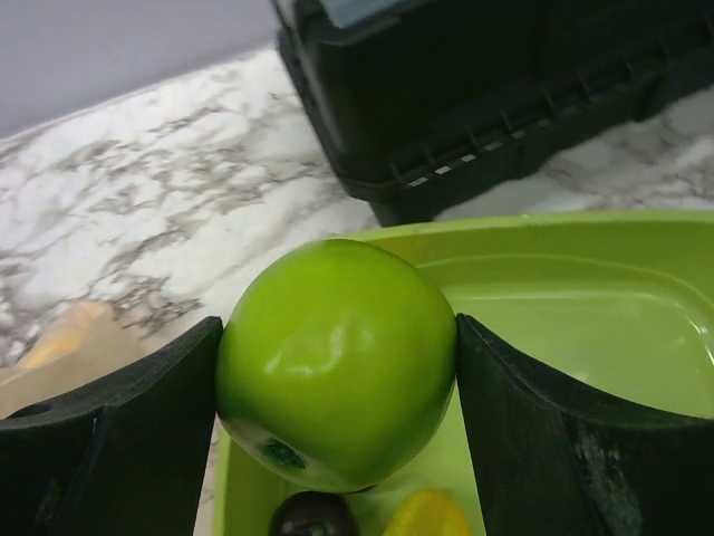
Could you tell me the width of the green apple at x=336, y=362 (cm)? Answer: 6.8 cm or so.
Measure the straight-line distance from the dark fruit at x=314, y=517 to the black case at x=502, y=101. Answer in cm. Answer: That's roughly 29.3 cm.
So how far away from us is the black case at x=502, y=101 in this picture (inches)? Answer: Around 11.1 in.
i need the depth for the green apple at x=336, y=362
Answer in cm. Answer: 10.9 cm.
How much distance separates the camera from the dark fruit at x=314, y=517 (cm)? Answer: The depth is 27.5 cm.
